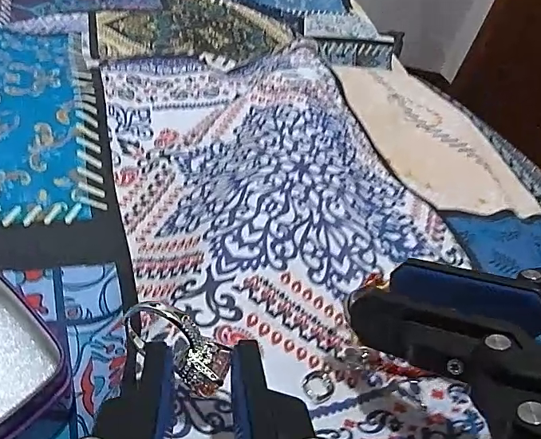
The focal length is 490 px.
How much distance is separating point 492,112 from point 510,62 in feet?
0.796

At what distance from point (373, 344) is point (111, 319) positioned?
0.102 metres

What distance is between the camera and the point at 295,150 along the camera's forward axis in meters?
0.237

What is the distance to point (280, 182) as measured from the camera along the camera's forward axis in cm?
21.6

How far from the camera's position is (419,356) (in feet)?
0.422

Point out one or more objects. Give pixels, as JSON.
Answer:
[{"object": "small silver ring", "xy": [317, 386]}]

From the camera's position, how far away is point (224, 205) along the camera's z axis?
207 mm

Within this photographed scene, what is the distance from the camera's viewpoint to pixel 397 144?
0.327 meters

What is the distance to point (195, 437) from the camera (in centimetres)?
12.8

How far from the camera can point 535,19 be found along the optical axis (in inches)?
68.36

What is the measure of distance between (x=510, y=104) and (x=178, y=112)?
1.990 metres

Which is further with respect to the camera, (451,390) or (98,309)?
(98,309)

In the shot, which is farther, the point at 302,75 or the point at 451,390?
the point at 302,75

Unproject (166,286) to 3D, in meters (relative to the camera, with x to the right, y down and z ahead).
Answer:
(-0.039, 0.025, 0.182)

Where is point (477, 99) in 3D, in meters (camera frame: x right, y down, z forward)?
(0.968, -0.549, 2.084)

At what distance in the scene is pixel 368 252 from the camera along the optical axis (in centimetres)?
20.8

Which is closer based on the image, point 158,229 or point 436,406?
point 436,406

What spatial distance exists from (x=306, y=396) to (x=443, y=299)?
0.054 m
